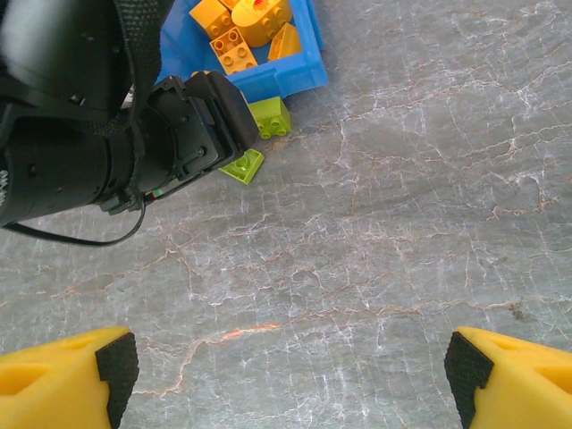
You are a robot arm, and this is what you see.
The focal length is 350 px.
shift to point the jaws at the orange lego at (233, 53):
left 5.6 centimeters and up 6.3 centimeters
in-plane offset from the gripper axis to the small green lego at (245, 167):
left 4.2 centimeters and down 3.5 centimeters
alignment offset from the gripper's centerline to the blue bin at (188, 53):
left 10.7 centimeters and up 6.3 centimeters
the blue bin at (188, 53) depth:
36.5 centimeters
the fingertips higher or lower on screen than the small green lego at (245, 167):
lower
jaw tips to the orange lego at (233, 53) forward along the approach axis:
31.0 centimeters
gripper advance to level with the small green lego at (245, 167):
24.7 centimeters
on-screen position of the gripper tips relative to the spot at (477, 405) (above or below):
above
